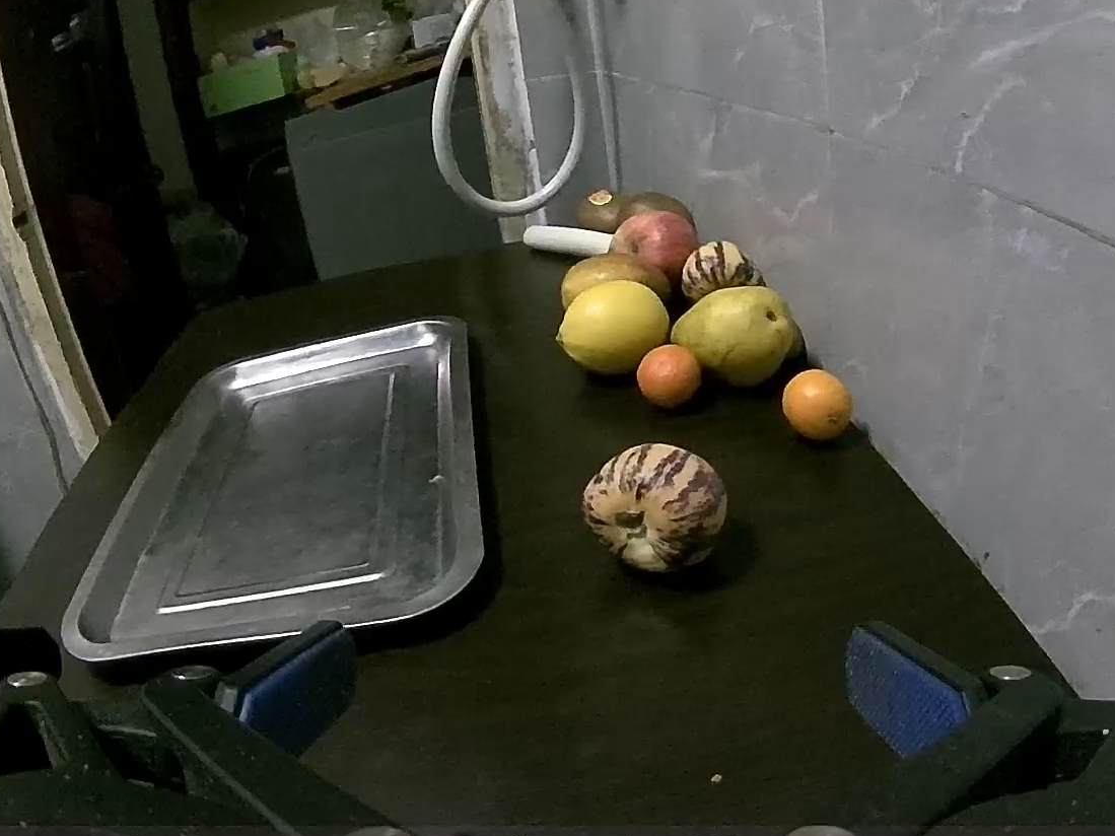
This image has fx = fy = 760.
Prompt: Hit the orange fruit at (x=815, y=399) sideways toward the nearest side edge of the frame. Which way is that, left or right?
1) left
2) right
Response: 2

Prompt: Scanning the photo from its left edge to its right, does the centre come after or before the metal tray at (x=307, y=485)?
1) after
2) before
Response: 1

Prompt: Would the orange fruit at (x=815, y=399) be in the half of this photo touching the neighbouring image if the neighbour went on the right?
1) no
2) yes
Response: 2

